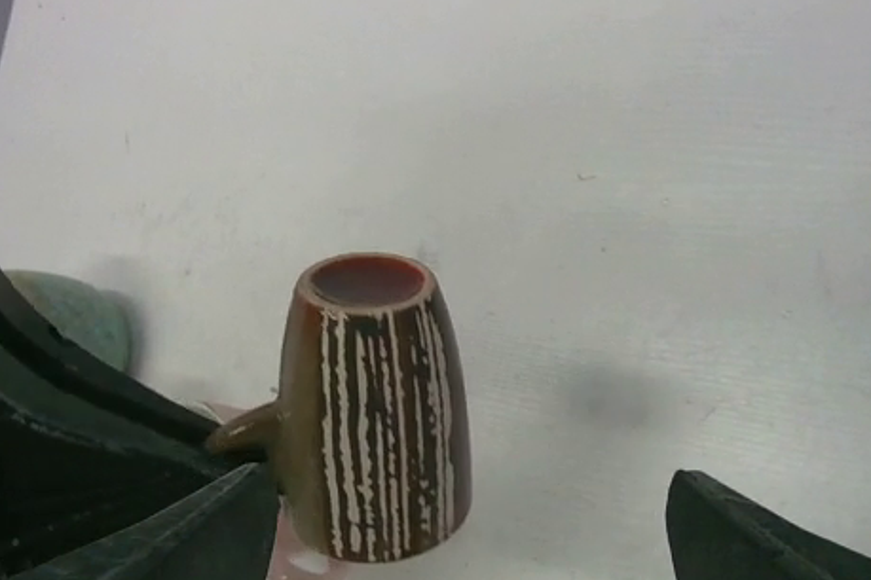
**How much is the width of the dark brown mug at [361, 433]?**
about 66 mm

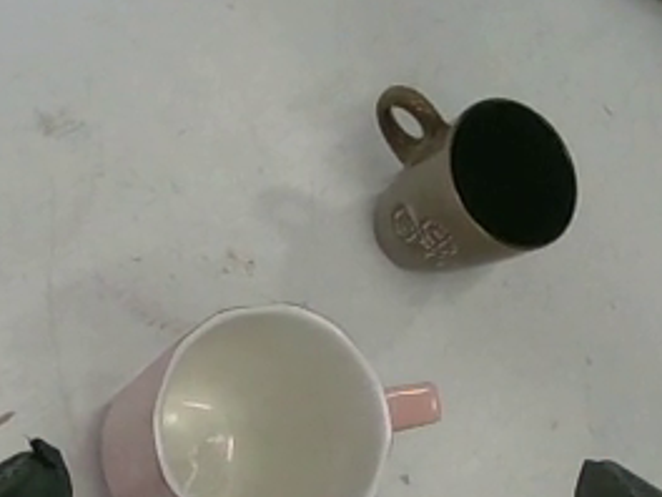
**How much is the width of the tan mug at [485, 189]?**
about 78 mm

